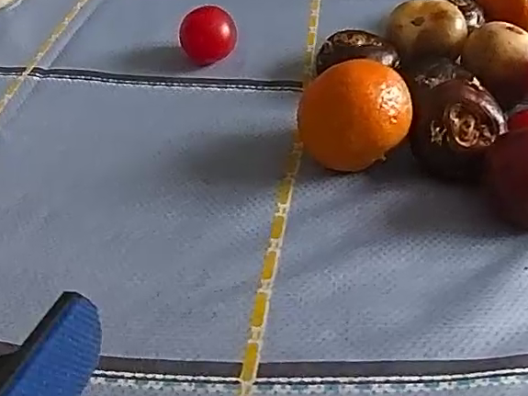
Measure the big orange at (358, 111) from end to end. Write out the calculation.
Real size ≈ 4.7 cm
Edge pixels: (303, 146), (404, 82)
Size in the image = sqrt((404 - 303)^2 + (146 - 82)^2) = 120 px
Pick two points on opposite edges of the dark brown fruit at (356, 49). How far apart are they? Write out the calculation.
Real size ≈ 3.8 cm
Edge pixels: (317, 53), (393, 46)
Size in the image = sqrt((393 - 317)^2 + (53 - 46)^2) = 76 px
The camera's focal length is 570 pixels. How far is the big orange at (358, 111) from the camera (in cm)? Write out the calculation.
Distance from the camera = focal length * real size / size in the image = 570 * 4.7 / 120 = 22.3 cm
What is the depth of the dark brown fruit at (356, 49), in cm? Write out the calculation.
Distance from the camera = focal length * real size / size in the image = 570 * 3.8 / 76 = 28.5 cm
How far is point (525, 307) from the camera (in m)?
0.174
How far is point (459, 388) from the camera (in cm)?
14.7
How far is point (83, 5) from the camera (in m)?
0.345
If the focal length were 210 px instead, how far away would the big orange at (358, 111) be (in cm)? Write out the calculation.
Distance from the camera = focal length * real size / size in the image = 210 * 4.7 / 120 = 8.2 cm
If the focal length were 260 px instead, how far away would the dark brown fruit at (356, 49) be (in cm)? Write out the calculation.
Distance from the camera = focal length * real size / size in the image = 260 * 3.8 / 76 = 13.0 cm
